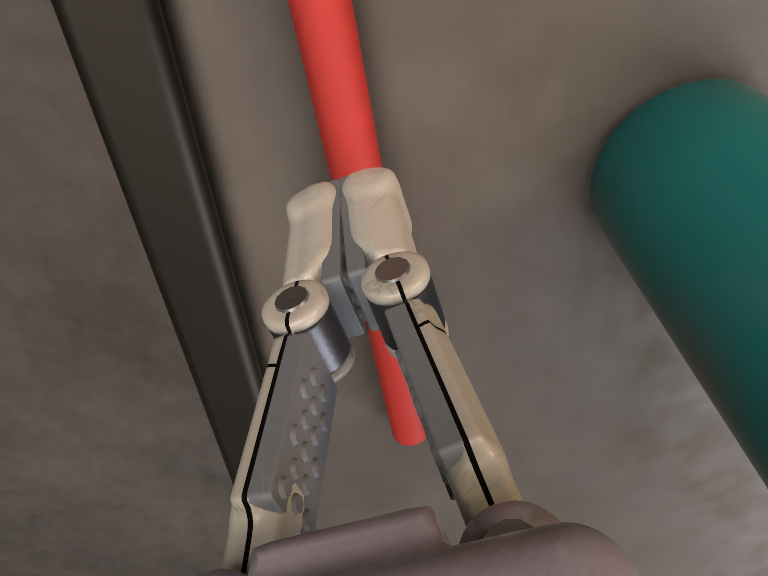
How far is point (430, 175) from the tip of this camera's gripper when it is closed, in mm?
74

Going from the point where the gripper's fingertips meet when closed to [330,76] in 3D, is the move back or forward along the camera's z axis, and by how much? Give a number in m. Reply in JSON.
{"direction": "forward", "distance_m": 0.029}

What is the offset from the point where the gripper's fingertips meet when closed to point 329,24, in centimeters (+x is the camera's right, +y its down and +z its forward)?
(-0.7, -5.5, 2.1)

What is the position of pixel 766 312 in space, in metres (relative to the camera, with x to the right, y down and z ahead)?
(0.075, 0.005, 0.122)

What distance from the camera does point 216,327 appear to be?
215 mm

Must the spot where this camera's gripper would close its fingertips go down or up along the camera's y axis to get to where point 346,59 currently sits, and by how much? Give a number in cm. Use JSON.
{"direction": "up", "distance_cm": 4.9}

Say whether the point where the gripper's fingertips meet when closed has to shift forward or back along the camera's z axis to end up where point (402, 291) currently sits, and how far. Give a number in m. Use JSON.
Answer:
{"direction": "back", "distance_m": 0.029}

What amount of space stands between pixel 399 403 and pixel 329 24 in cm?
14.0

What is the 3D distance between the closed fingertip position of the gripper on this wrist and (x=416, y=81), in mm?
70

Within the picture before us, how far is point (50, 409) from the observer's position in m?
1.272

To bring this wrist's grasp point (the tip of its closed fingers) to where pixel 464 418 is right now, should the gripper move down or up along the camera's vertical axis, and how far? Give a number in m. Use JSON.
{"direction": "down", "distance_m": 0.025}

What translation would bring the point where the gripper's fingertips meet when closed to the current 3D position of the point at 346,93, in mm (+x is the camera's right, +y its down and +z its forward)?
(-3, -42, 32)

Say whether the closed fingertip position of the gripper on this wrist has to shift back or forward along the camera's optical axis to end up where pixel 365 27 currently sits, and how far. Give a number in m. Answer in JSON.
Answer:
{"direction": "forward", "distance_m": 0.037}

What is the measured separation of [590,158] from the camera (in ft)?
0.643

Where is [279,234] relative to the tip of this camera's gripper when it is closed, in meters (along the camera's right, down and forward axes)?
(-0.028, -0.009, 0.075)

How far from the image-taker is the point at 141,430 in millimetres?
1334

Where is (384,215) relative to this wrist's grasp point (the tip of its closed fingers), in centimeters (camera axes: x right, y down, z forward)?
(0.7, -0.5, -0.9)

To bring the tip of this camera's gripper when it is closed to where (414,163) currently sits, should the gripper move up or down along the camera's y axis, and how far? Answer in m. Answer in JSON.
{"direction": "up", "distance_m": 0.030}
